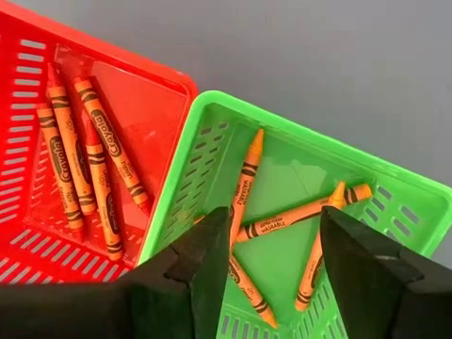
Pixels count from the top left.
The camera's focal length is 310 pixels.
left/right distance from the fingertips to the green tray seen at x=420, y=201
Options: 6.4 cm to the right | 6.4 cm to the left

6.4 cm to the right

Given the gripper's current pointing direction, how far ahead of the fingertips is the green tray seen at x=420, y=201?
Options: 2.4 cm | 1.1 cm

2.4 cm

